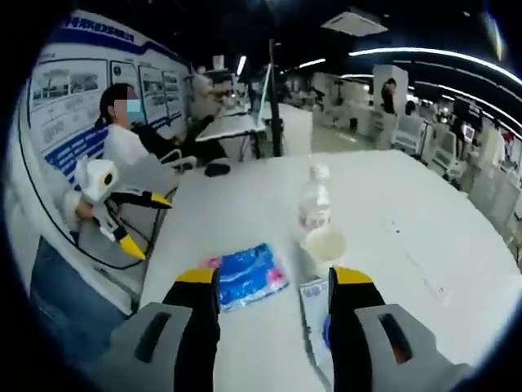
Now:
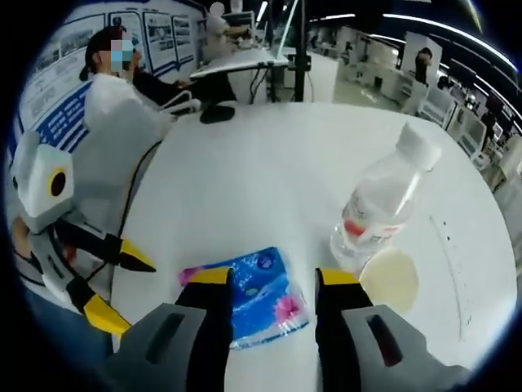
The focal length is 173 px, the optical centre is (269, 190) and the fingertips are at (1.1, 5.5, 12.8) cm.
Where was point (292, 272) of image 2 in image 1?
[276, 256]
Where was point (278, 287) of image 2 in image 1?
[268, 262]
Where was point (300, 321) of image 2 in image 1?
[284, 282]
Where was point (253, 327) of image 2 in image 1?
[253, 287]
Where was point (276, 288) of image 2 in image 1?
[266, 262]
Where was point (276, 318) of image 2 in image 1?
[267, 281]
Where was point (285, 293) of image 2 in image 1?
[272, 266]
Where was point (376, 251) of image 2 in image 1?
[313, 229]
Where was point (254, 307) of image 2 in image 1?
[251, 273]
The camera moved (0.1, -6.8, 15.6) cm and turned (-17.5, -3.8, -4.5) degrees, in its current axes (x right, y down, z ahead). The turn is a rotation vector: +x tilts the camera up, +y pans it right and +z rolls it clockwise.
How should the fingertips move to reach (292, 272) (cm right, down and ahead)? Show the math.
Same point in image 1: (276, 256)
Lens distortion: small
Corrected for the turn = (276, 256) rotated by (17.5, 3.8, 4.5) degrees = (284, 201)
Disparity in y = 201 - 272 = -71 px
Pixels from centre = 201 - 190 = 11 px
Depth = (focal length · move down - pixels from centre · move ahead) / disparity = (173 · (-6.8) - 11 · 15.6) / (-71) = (-1176.4 - 171.6) / (-71) = -1348 / (-71) = 19.0 cm
Right of the camera ≈ 2.7 cm
Down from the camera ≈ 9.8 cm
From the fingertips = (right, down, depth) - fingertips = (2.7, 9.8, 19.0) - (1.1, 5.5, 12.8) = (1.6, 4.3, 6.2) cm
Between the fingers? no
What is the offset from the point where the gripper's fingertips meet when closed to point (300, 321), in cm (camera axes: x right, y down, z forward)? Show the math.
Same point in image 1: (284, 282)
Lens distortion: too large to triangulate
Depth by eye ≈ 14.5 cm
Right of the camera ≈ 3.3 cm
Down from the camera ≈ 14.0 cm
From the fingertips = (right, down, depth) - fingertips = (3.3, 14.0, 14.5) - (1.1, 5.5, 12.8) = (2.2, 8.5, 1.7) cm
Between the fingers? no
